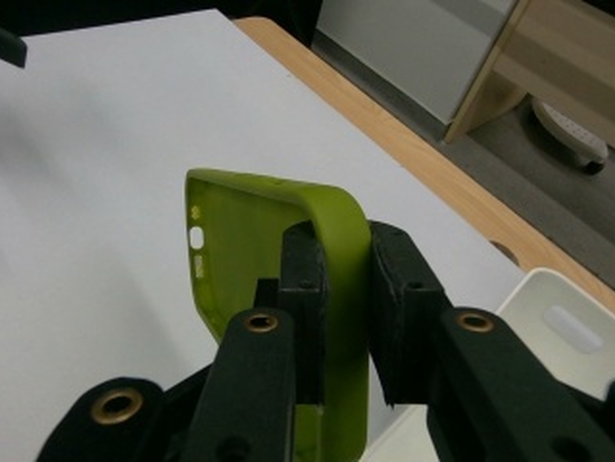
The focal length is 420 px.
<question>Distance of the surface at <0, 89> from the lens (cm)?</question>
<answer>44.4 centimetres</answer>
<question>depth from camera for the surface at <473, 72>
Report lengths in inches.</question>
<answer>56.1 inches</answer>
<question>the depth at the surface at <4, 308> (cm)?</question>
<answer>29.9 centimetres</answer>
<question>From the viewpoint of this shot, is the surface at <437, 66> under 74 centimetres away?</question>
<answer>No</answer>
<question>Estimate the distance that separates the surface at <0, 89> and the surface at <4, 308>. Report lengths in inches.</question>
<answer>10.9 inches</answer>
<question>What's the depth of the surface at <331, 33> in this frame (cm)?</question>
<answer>181.8 centimetres</answer>
